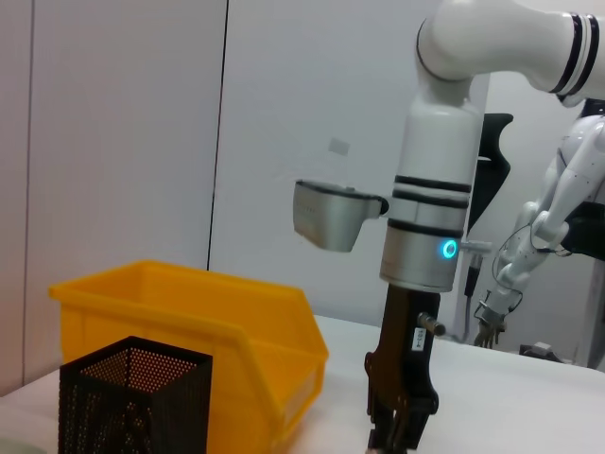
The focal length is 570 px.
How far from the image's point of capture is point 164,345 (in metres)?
0.417

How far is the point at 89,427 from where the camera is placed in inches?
14.08

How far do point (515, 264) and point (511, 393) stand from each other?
52.07 inches

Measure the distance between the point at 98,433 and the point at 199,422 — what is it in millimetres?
69

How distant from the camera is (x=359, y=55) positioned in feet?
2.756

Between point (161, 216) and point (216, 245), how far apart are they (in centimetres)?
17.0

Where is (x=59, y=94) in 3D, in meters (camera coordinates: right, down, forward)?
(-0.228, -0.130, 0.558)

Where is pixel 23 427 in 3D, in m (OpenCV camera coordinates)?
(-0.232, 0.168, 0.495)

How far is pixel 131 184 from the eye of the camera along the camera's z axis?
697mm

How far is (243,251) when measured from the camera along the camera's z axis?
0.923 metres

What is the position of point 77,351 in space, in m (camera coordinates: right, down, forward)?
(-0.187, 0.104, 0.497)

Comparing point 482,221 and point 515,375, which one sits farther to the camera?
point 482,221

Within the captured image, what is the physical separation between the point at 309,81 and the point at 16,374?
0.551 m

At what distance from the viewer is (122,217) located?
69.0cm

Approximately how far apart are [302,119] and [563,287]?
1.893 m

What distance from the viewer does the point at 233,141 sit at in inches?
35.43

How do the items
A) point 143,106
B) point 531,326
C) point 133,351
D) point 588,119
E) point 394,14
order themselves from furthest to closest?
point 531,326 → point 588,119 → point 394,14 → point 143,106 → point 133,351

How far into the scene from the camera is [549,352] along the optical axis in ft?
6.943

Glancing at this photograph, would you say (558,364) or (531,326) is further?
(531,326)

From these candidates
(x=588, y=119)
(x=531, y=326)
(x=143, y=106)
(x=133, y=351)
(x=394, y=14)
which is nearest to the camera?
(x=133, y=351)

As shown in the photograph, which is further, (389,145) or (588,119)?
(588,119)

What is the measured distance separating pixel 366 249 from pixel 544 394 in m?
0.320

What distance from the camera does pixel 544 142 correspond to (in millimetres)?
2404
